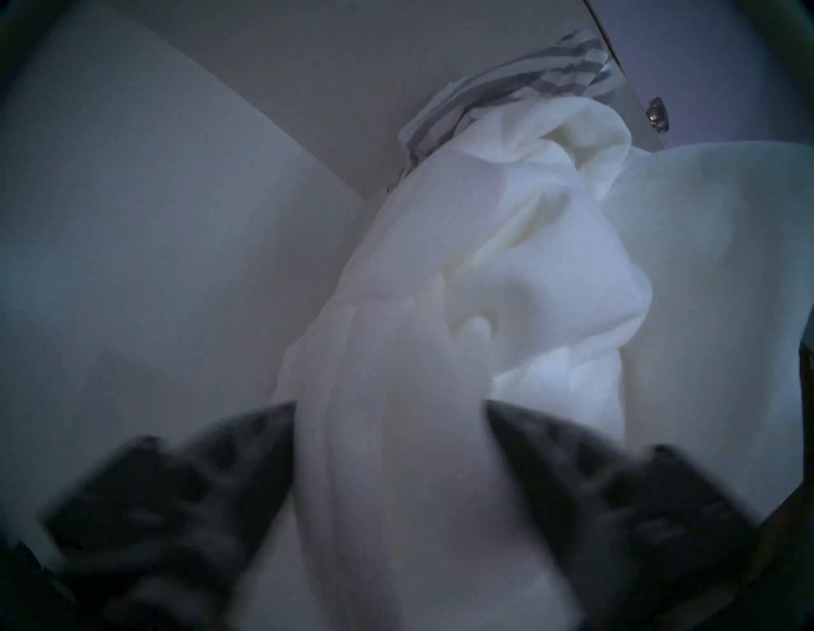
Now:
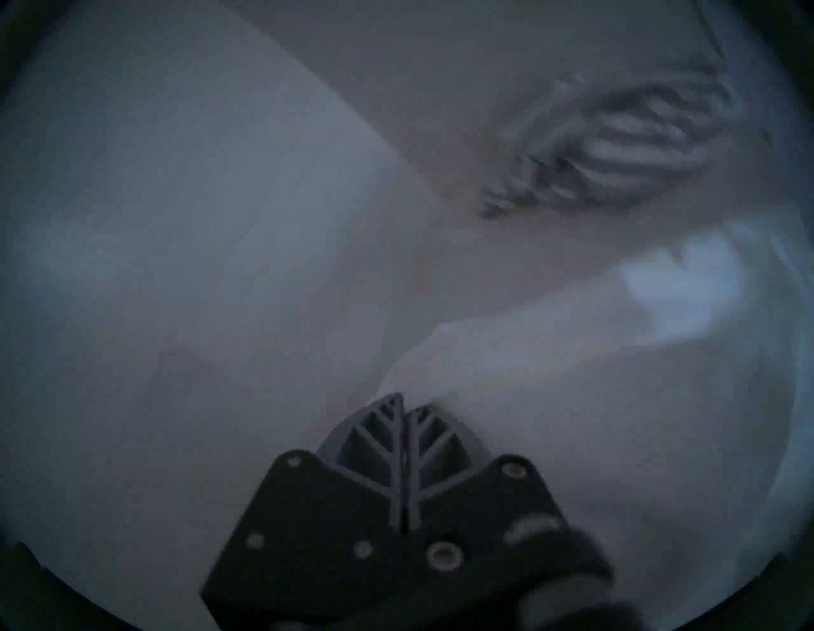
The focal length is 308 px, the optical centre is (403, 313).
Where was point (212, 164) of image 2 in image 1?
[137, 177]
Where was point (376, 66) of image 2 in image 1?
[287, 78]
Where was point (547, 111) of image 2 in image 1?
[431, 109]
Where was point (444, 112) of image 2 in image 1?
[354, 116]
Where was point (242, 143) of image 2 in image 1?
[164, 156]
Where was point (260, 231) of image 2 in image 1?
[183, 235]
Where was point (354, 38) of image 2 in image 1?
[266, 54]
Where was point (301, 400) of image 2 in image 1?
[233, 393]
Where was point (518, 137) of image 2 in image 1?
[410, 135]
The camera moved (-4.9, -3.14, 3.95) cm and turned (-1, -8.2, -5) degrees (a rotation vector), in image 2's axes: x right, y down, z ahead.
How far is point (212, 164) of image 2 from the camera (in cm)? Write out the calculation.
Same point in image 1: (137, 177)
Lens distortion: too large to triangulate
Depth: about 36.2 cm
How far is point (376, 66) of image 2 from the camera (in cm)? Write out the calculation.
Same point in image 1: (287, 78)
Lens distortion: too large to triangulate
Depth: about 42.6 cm
